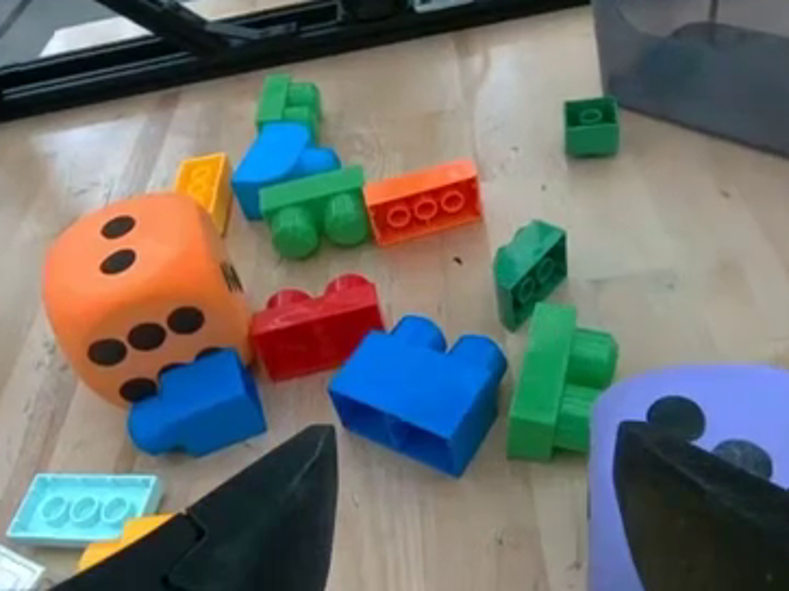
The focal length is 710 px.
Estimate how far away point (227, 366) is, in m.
0.330
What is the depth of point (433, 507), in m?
0.298
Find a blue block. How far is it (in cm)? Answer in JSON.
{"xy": [414, 392], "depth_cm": 30.1}
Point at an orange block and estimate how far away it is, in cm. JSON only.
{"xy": [424, 203], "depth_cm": 40.6}
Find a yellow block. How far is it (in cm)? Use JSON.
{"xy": [201, 177], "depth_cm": 46.5}
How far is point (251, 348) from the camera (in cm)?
35.0
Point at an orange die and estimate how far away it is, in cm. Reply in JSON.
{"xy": [144, 290], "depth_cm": 30.8}
